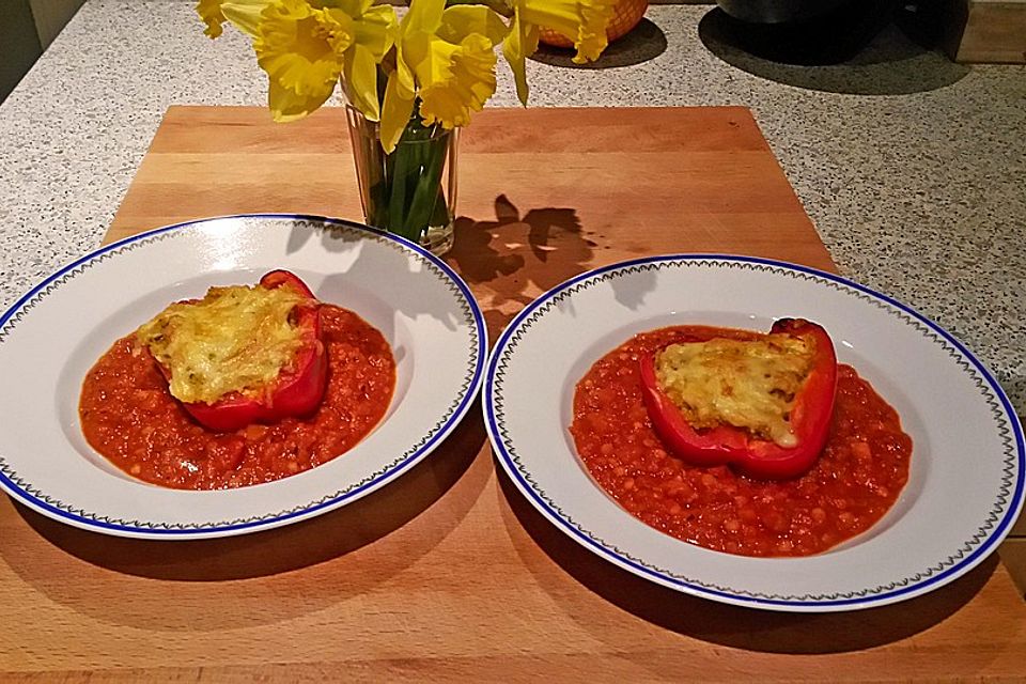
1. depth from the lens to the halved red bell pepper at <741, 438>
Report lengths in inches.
26.1
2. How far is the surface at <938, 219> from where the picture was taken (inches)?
35.5
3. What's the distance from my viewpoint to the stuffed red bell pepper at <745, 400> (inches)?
26.4
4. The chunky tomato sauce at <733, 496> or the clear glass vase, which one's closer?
chunky tomato sauce
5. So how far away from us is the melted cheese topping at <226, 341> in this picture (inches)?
27.1
